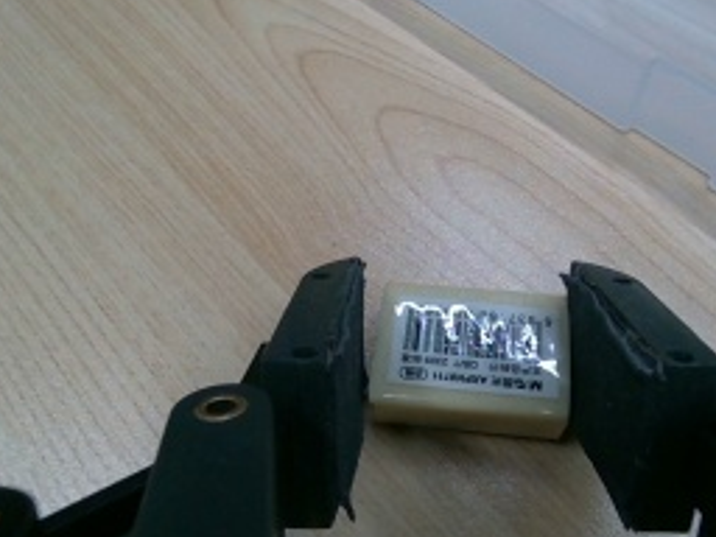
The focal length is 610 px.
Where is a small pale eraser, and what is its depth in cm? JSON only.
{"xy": [471, 345], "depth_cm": 9.1}
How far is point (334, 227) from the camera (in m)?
0.128
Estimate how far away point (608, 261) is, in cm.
12.2
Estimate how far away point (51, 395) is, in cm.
10.9
